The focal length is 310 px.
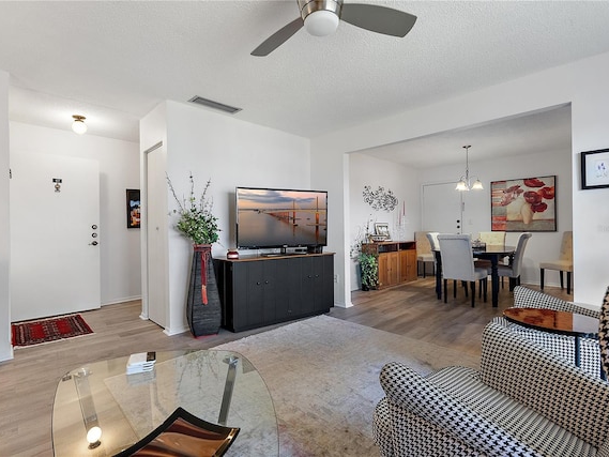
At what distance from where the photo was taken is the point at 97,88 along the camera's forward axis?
292 centimetres

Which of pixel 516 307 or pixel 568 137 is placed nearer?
pixel 516 307

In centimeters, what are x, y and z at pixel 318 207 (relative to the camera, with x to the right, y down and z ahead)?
(18, -29, 426)

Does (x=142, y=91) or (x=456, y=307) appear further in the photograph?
(x=456, y=307)

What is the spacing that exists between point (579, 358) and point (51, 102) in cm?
488

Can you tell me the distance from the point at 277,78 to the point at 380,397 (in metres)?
2.68

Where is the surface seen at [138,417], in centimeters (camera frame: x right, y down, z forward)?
(-70, 80, 129)

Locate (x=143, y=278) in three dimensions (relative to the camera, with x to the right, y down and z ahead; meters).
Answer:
(-2.03, 0.64, 3.87)

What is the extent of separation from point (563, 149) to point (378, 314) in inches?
186

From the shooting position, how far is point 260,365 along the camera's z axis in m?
2.49

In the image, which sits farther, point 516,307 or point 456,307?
point 456,307

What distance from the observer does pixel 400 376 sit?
93 cm

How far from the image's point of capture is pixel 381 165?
21.4 ft

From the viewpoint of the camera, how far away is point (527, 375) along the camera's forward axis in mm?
1232

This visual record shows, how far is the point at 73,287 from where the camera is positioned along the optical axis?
405 centimetres

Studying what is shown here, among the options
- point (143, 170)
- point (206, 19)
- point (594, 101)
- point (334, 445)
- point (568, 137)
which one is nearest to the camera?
point (334, 445)

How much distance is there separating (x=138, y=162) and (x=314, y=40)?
377 centimetres

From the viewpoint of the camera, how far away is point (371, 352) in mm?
2770

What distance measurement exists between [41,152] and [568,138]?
7686 millimetres

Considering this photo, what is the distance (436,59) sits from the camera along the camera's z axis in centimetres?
256

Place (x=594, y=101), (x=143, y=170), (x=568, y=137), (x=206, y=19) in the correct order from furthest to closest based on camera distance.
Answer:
(x=568, y=137) → (x=143, y=170) → (x=594, y=101) → (x=206, y=19)

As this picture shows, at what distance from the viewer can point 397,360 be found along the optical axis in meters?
2.62

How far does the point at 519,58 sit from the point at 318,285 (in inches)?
118
